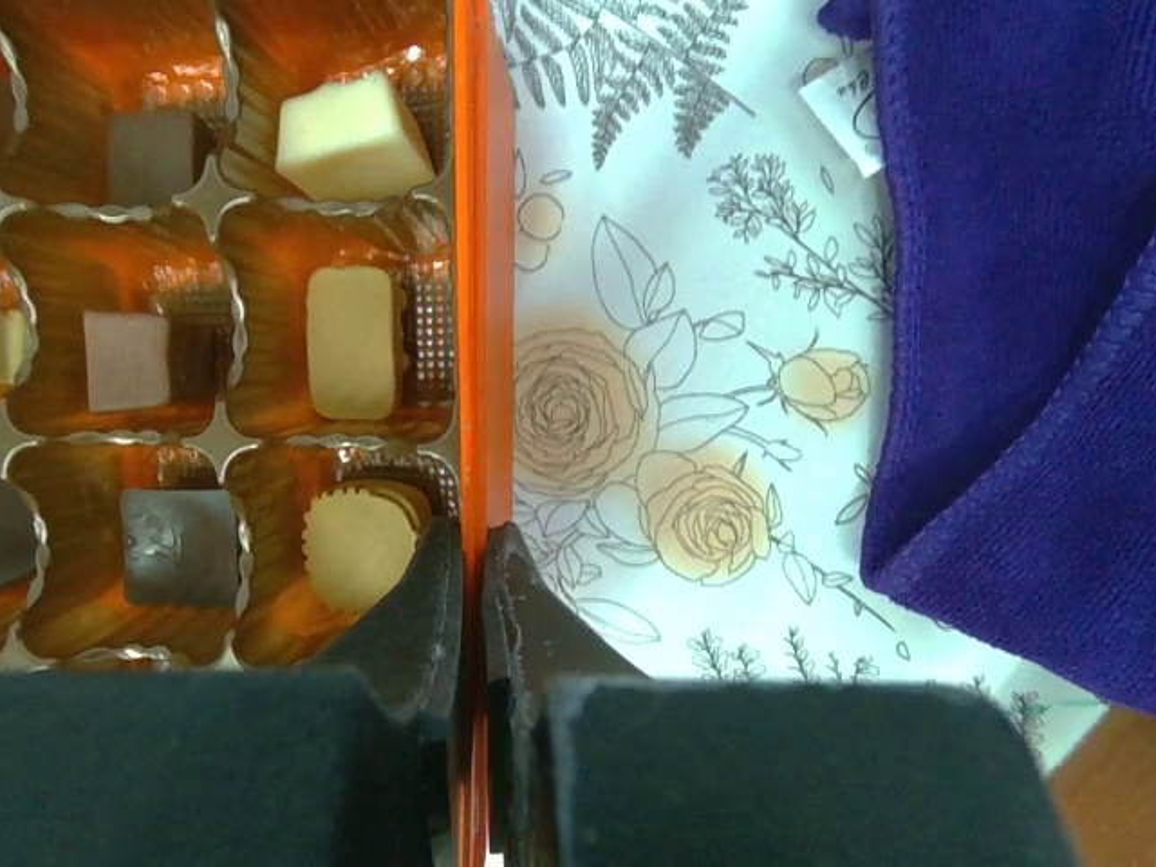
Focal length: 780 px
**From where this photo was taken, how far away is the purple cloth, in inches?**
Approx. 5.8 in

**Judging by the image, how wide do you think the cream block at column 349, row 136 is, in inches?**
Approx. 1.1 in

